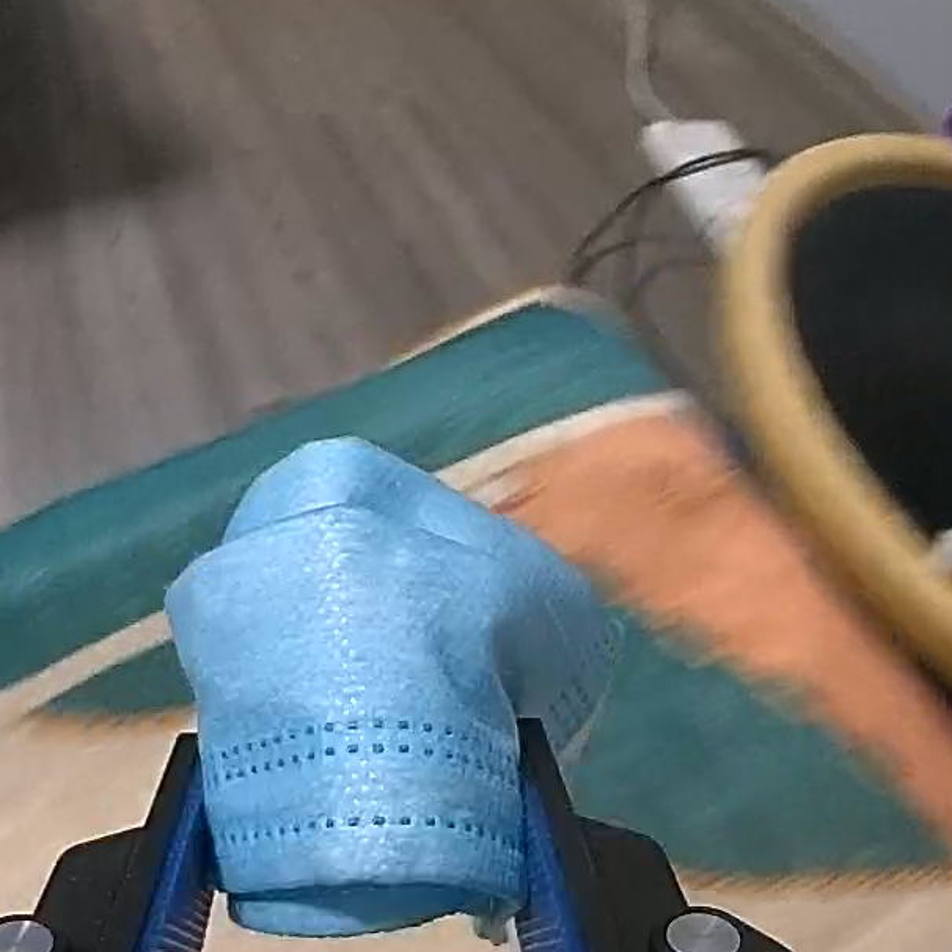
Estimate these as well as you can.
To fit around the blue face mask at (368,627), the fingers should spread 4 centimetres.
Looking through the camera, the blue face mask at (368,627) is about 10 centimetres away.
